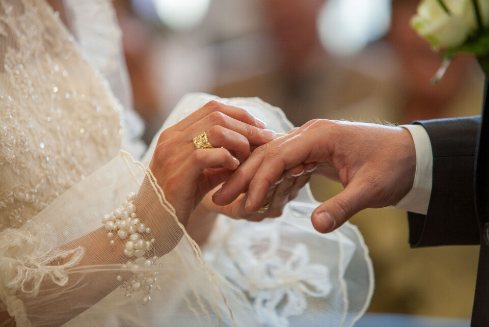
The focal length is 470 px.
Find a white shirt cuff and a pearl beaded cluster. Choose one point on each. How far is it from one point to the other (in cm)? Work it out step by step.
White shirt cuff: at (422, 172), depth ≈ 41.5 cm
Pearl beaded cluster: at (133, 248), depth ≈ 37.3 cm
Difference in the image plane ≈ 25.4 cm
Depth difference = 41.5 − 37.3 = 4.2 cm
Distance = √(difference in the image plane² + depth difference²) = √(25.4² + 4.2²) = 25.7 cm
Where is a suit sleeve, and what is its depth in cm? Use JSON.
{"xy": [450, 185], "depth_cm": 42.5}
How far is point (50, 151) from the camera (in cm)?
46.5
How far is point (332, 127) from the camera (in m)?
0.41
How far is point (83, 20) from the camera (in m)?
0.60
